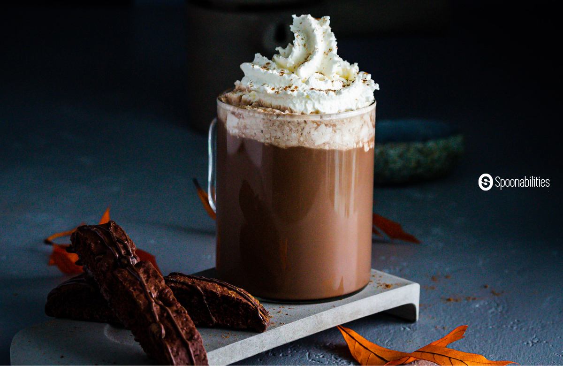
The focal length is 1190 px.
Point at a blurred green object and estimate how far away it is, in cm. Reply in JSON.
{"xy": [415, 151], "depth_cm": 85.3}
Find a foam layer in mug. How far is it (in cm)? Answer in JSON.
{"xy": [300, 127], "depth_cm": 57.4}
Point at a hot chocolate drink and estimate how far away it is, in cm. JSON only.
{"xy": [296, 171], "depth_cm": 58.2}
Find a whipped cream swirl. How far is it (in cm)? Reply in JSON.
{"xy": [304, 76], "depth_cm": 59.6}
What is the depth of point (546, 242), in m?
0.758
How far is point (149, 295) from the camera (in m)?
0.544
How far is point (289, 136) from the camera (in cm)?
57.6
